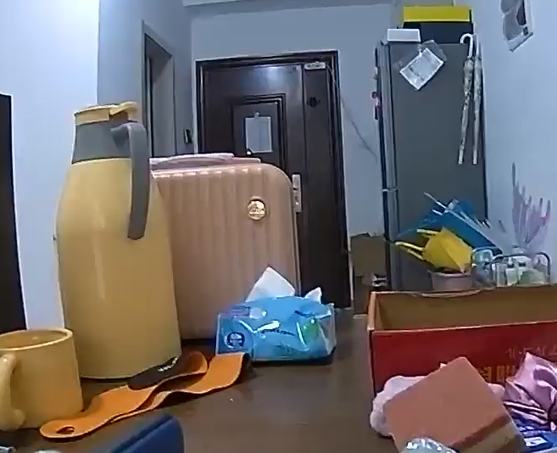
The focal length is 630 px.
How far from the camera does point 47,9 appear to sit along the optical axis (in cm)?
303.3

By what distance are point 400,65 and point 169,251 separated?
2880 mm

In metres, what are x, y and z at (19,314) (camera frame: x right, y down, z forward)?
(-0.290, 0.092, 0.660)

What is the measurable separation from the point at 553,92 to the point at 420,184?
124.9cm

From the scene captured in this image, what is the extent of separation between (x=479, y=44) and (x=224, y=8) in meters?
2.520

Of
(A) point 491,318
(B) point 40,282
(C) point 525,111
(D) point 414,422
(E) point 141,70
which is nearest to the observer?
(D) point 414,422

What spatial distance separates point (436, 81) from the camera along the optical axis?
10.990 ft

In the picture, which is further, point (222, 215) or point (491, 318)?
point (222, 215)

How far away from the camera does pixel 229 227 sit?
2.756 ft

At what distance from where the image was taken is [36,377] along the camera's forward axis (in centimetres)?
53.8

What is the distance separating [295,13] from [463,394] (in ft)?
16.720

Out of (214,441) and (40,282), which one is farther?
(40,282)

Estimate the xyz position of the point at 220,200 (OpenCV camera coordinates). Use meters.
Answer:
(-0.078, -0.034, 0.841)

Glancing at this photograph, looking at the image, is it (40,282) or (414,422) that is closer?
(414,422)

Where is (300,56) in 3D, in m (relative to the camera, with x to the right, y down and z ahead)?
(0.155, -1.400, 5.117)

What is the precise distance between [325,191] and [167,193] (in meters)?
4.355

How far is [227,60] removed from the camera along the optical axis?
5.170 metres

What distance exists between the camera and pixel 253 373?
0.694m

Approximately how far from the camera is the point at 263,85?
5183mm

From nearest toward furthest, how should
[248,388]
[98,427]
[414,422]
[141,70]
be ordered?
[414,422] < [98,427] < [248,388] < [141,70]

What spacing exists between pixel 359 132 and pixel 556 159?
9.613 ft

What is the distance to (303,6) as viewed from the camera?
200.75 inches

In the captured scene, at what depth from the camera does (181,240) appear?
84.2cm
